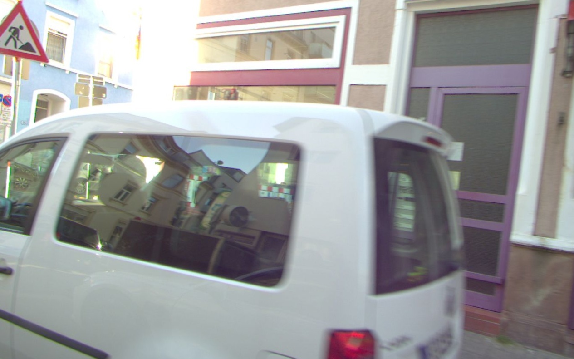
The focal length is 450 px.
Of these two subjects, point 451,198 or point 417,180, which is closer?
point 417,180

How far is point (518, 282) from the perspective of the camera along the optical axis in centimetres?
461

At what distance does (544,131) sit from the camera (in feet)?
15.2

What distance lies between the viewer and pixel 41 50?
21.5ft

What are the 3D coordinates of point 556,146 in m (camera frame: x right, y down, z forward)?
(2.79, -0.32, 4.54)

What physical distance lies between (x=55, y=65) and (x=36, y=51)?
16002 millimetres

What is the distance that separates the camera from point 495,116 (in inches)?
199

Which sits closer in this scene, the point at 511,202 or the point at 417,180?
the point at 417,180

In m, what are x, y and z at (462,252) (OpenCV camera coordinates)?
(0.87, 0.35, 2.18)

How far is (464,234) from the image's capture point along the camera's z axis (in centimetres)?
227

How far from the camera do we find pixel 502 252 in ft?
16.0

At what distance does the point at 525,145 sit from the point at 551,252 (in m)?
1.12

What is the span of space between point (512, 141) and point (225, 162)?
4.17m

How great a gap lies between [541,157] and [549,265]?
1081 mm

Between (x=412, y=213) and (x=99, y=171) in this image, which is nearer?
(x=412, y=213)

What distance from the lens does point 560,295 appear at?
4.42 meters

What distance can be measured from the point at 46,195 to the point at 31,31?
5.21m

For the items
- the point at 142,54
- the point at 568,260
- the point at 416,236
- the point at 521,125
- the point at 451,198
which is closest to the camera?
the point at 416,236

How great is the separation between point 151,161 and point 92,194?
1.33ft

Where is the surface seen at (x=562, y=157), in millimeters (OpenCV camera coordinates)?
(2832, -219, 4502)

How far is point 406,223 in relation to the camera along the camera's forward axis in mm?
1696

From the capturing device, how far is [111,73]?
2364cm

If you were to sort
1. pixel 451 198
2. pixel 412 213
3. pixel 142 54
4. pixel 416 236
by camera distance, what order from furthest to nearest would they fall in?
pixel 142 54 > pixel 451 198 > pixel 416 236 > pixel 412 213
